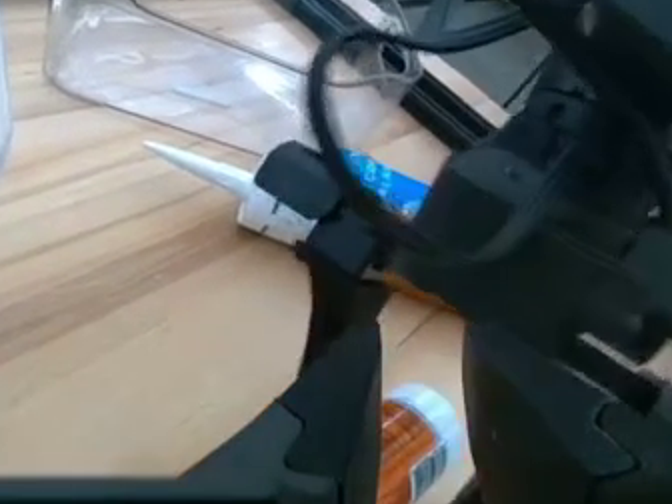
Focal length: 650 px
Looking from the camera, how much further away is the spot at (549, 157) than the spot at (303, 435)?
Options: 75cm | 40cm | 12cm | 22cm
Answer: 12cm
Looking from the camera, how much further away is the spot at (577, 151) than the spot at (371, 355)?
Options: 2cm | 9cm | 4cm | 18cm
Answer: 9cm
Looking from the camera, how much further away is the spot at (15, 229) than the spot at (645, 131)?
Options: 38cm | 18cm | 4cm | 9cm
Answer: 18cm
